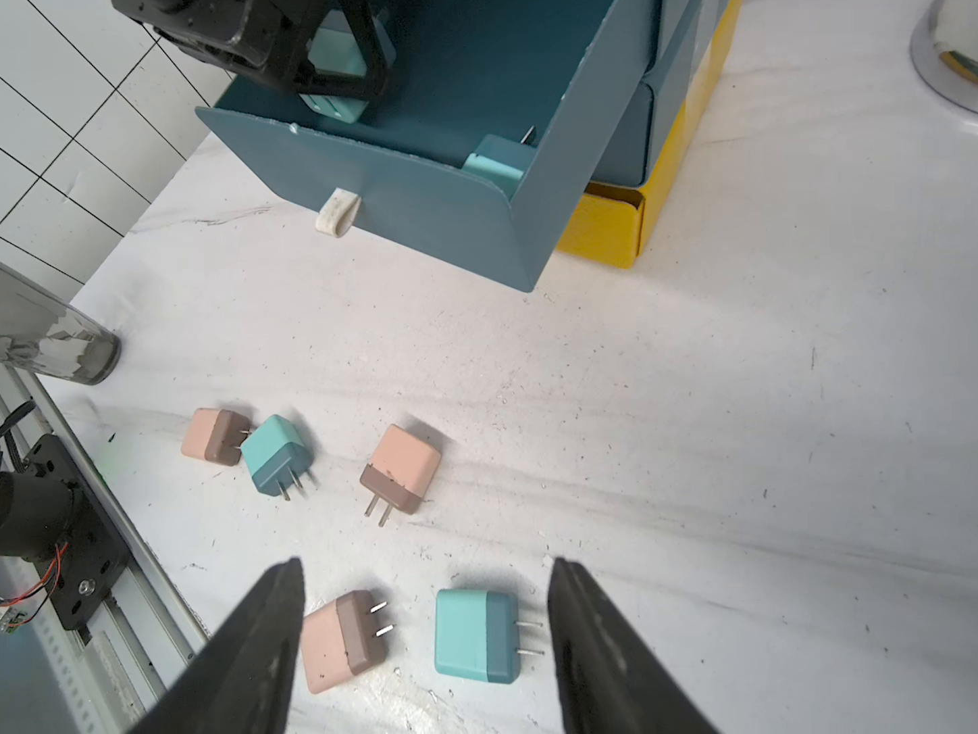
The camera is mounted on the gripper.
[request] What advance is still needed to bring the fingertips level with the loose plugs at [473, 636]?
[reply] Close to 9.6 cm.
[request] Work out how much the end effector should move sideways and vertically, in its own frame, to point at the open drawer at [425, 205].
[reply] In the gripper's own frame, pointing the fingers straight at the open drawer at [425, 205] calls for a shift of 0.2 cm to the left and 5.0 cm up.
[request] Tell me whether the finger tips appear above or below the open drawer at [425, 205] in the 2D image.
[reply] The finger tips appear below the open drawer at [425, 205] in the 2D image.
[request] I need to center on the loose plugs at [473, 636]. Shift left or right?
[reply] From what I can see, right.
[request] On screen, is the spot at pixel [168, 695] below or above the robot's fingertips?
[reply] In the photo, the spot at pixel [168, 695] is below the robot's fingertips.
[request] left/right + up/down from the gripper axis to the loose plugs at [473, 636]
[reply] It's 2.5 cm to the right and 17.3 cm down in the gripper's frame.
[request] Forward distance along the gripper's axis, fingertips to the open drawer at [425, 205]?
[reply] It's 11.2 cm.
